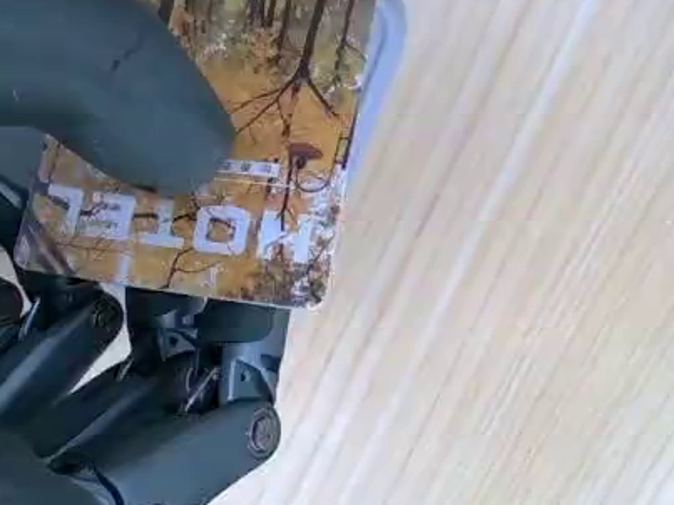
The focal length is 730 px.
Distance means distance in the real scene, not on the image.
* **pixel <636, 76> ↔ pixel <562, 243> distance:** 1.9 in
* **pixel <520, 213> z-depth:** 8.6 in
* **distance camera to pixel <382, 223>:** 8.1 in
* **depth of pixel <562, 243>:** 8.9 in
